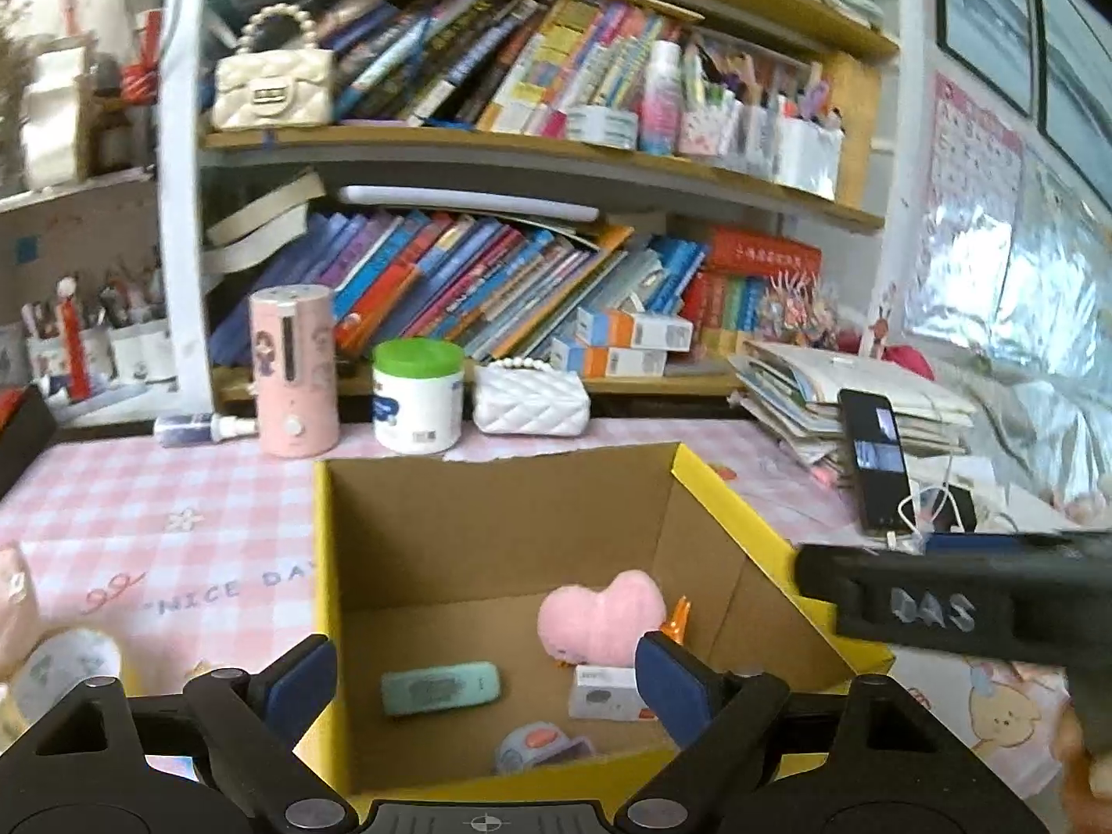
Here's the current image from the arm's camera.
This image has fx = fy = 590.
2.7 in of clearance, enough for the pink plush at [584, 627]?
yes
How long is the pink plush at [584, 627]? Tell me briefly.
About 3.1 in.
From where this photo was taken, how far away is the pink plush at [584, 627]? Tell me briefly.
Somewhere near 13.3 in.
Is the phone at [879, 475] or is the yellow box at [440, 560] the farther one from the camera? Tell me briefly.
That would be the phone.
